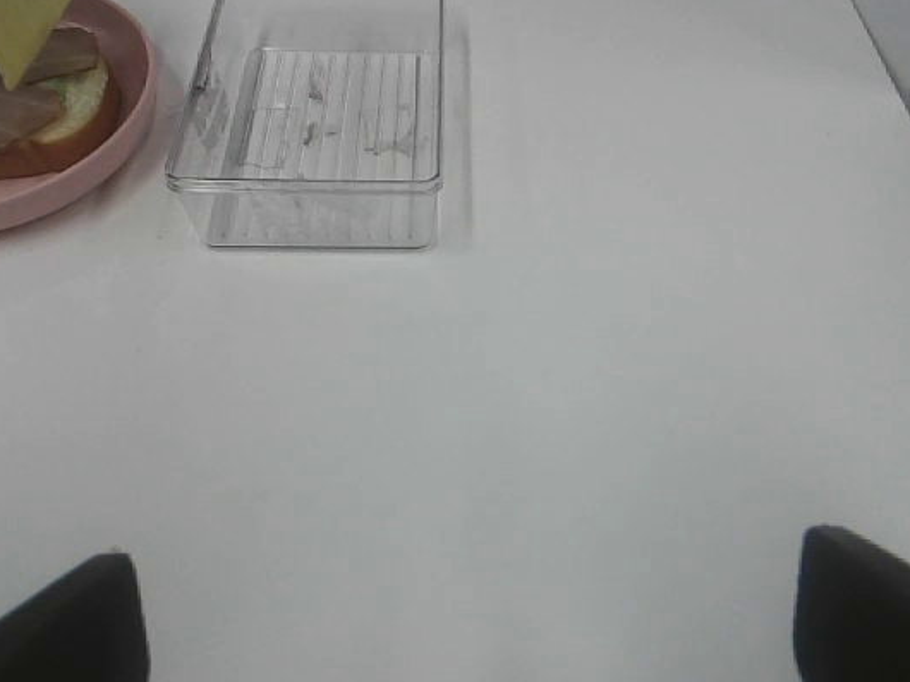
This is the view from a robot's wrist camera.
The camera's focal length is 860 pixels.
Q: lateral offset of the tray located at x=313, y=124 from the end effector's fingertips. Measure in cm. 7.6 centimeters left
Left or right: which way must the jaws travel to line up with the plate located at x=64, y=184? left
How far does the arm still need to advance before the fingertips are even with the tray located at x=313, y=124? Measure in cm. 42.4 centimeters
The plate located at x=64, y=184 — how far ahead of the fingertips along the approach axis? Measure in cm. 35.1 centimeters
